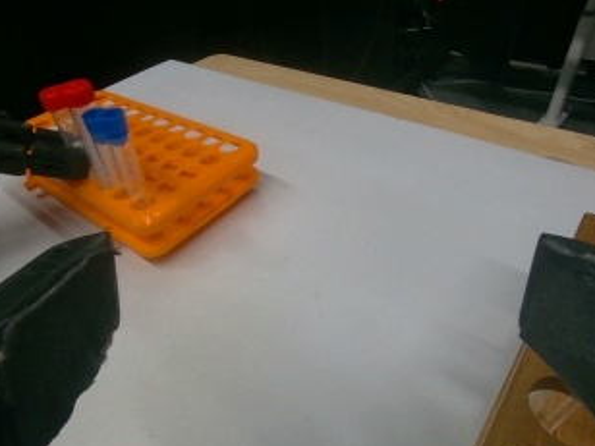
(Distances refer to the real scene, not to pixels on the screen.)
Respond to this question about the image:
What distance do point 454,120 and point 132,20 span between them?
1.057m

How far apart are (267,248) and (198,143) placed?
11.1 centimetres

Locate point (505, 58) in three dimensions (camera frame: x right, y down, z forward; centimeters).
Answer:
(73.4, -58.3, 152.5)

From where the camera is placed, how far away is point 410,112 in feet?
1.662

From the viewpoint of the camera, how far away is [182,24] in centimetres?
136.2

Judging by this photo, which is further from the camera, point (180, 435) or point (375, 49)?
point (375, 49)

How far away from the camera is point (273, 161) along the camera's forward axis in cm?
41.1

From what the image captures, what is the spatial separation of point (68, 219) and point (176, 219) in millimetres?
134

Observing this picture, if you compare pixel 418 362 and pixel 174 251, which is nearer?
pixel 418 362

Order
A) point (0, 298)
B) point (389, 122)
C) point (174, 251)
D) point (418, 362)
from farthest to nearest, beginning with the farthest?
1. point (389, 122)
2. point (174, 251)
3. point (418, 362)
4. point (0, 298)

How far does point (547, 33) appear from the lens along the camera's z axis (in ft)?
5.937

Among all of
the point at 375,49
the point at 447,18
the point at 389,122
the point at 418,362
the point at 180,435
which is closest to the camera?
the point at 180,435

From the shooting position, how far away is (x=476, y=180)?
366 mm

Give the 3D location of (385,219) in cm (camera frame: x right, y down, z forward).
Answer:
(6.9, -0.3, 33.7)

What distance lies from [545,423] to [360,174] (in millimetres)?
275

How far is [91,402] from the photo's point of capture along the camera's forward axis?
0.232 metres

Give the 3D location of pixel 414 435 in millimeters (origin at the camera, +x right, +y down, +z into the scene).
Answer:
(58, 106, 212)

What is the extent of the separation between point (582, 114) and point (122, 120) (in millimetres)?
1849

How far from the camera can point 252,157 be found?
0.340 m

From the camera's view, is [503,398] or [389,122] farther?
[389,122]

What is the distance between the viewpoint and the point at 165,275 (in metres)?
0.305

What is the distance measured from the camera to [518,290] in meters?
0.276
